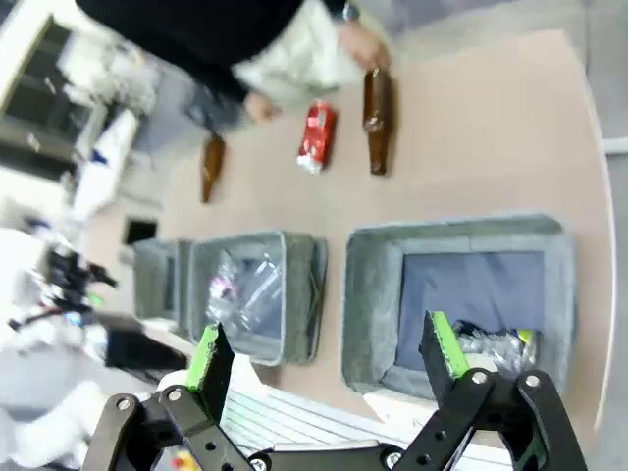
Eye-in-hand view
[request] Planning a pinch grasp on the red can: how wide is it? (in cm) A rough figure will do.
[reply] 5 cm.
